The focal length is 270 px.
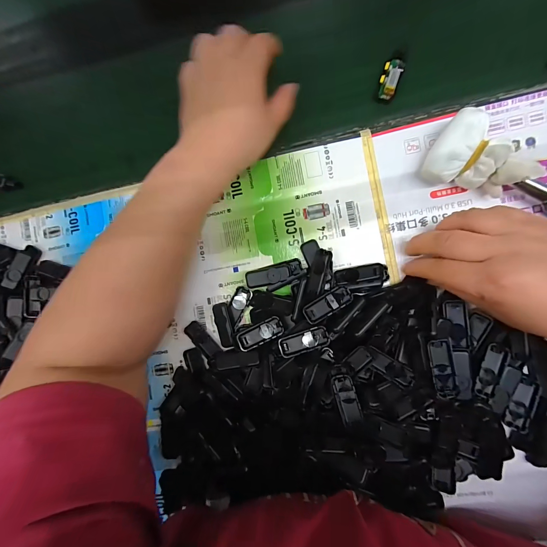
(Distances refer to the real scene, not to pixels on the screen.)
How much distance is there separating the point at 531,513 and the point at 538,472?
38 millimetres

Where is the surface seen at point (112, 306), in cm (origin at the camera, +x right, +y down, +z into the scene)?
(-11.8, 2.4, 19.7)

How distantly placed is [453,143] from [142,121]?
0.420 m

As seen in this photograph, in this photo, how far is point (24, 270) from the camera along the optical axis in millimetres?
303

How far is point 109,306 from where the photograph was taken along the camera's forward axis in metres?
0.195

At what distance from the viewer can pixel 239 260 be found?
28.4 cm

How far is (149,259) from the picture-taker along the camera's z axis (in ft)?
0.682

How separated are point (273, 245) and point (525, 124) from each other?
0.258m

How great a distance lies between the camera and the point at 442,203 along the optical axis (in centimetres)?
25.9

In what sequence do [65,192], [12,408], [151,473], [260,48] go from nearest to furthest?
[12,408] → [151,473] → [260,48] → [65,192]

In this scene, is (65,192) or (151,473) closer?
(151,473)

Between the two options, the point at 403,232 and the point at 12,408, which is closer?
the point at 12,408

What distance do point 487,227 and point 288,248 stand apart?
16.2 centimetres

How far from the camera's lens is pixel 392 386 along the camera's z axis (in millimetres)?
237

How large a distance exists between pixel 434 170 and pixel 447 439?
236 millimetres

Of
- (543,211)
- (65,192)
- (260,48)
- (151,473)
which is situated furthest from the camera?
(65,192)

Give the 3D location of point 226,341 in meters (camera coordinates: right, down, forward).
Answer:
(-0.049, 0.070, 0.278)

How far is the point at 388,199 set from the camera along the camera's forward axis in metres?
0.265

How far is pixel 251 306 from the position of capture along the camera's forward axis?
277 millimetres

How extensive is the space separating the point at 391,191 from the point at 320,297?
0.415ft

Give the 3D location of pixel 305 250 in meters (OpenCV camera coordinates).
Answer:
(0.032, -0.023, 0.270)

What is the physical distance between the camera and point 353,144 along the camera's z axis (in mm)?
270

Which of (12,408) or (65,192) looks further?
(65,192)
